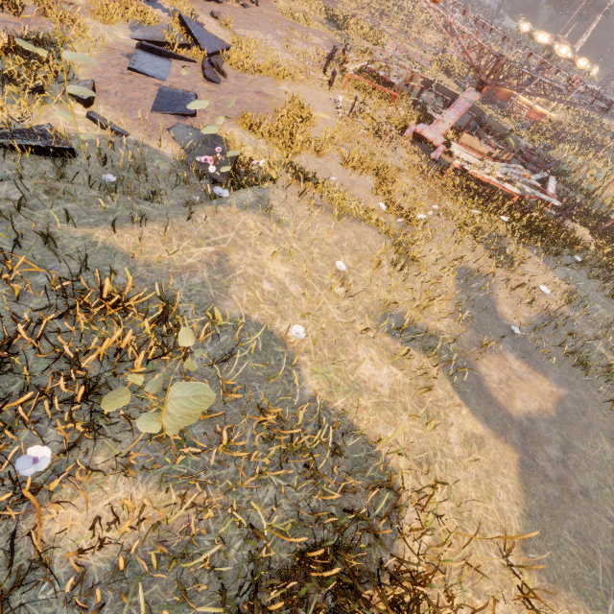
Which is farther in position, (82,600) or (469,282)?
(469,282)

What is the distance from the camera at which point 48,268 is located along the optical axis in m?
3.57

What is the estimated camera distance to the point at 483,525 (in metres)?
3.85

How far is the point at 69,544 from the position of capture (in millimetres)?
2408

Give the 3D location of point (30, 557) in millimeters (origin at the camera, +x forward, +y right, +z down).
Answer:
(2199, -1983, 1797)

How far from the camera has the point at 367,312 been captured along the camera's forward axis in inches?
213

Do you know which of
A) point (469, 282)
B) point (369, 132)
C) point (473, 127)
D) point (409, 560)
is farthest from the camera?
point (473, 127)

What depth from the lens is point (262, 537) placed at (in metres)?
2.54

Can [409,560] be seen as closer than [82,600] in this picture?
No

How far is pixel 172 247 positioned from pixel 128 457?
2.72 m

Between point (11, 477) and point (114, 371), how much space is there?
1.02m

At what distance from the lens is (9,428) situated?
255 cm

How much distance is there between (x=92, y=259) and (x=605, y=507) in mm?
8366

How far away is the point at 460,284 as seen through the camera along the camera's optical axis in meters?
7.68

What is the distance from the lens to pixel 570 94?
10359 millimetres

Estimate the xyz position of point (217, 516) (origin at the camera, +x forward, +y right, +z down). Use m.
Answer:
(2.86, -0.83, 1.95)

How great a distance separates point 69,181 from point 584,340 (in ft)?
40.4

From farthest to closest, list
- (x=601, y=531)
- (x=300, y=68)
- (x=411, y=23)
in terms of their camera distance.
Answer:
1. (x=411, y=23)
2. (x=300, y=68)
3. (x=601, y=531)

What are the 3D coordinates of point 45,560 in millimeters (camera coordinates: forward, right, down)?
(2168, -1846, 1792)

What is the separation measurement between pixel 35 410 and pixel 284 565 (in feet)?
8.84

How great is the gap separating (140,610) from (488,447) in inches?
186

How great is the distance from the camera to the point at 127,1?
10844 mm

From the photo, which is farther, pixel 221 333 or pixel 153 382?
pixel 221 333
